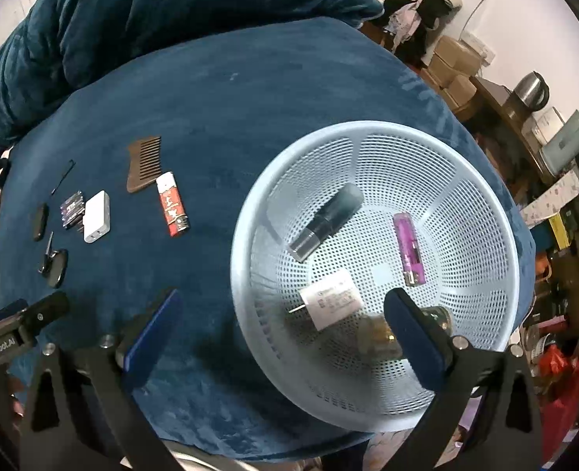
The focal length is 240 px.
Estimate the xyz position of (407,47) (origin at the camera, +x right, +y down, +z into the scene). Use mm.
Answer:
(771, -1175, 1035)

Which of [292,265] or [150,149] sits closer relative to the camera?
[292,265]

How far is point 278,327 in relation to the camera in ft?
0.570

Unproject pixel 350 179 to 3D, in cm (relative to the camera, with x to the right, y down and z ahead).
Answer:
(6.6, -5.9, 24.9)

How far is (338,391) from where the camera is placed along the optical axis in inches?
5.91

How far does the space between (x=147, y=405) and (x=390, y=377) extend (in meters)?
0.243

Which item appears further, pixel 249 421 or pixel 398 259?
pixel 398 259

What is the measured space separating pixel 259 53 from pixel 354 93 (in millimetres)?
225

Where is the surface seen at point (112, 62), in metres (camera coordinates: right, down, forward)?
(-0.457, -0.446, 0.372)

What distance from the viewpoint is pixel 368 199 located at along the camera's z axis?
10.01 inches

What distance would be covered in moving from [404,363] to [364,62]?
0.515m

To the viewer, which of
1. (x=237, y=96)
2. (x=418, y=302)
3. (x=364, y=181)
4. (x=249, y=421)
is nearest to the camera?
(x=249, y=421)

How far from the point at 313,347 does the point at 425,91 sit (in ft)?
1.605

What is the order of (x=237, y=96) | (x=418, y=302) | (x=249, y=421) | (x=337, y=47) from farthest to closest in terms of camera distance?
(x=337, y=47)
(x=237, y=96)
(x=418, y=302)
(x=249, y=421)

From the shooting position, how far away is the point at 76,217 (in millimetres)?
239

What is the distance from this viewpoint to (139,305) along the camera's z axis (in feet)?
0.682

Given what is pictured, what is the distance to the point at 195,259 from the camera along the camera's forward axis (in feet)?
0.749

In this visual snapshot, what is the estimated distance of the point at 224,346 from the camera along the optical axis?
19.9cm

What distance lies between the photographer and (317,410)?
0.121 metres

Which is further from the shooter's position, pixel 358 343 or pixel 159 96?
pixel 159 96

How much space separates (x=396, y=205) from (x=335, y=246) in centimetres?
8.9

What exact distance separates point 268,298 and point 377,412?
0.121m

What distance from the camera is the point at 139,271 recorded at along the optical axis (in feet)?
0.727
